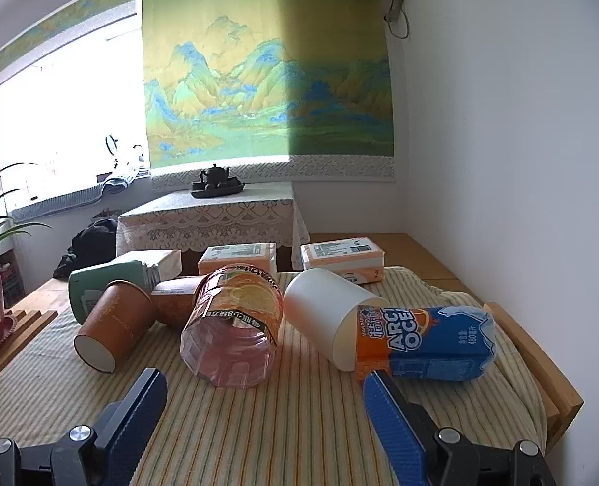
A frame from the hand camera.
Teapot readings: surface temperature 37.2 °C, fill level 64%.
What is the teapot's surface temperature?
37.2 °C
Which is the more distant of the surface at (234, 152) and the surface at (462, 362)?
surface at (234, 152)
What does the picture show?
A robot gripper faces a striped cloth with cups, bottles, tissue packs and a blue and orange package lying on it, with a lace-covered table and a landscape painting hanging behind.
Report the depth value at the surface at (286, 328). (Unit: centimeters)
33.7
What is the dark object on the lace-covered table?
A teapot on a tray
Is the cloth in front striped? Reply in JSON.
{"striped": true}
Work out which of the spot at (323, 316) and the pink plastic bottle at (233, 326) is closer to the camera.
pink plastic bottle
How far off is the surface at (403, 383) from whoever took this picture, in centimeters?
24.2
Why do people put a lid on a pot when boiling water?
A lid traps heat, so the water boils faster.
